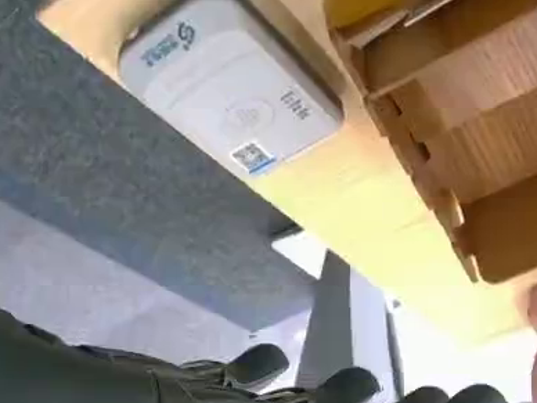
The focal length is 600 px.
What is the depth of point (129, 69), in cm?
33.6
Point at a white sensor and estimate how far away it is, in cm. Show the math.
Location: (230, 85)
Opposite edges: (159, 17), (296, 154)
Apparent span = sqrt((296 - 159)^2 + (154 - 17)^2) = 194 px
Real span: about 12.0 cm
Depth = focal length * real span / apparent span = 600 * 12.0 / 194 = 37.1 cm
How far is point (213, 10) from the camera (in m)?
0.313
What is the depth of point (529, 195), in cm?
36.6
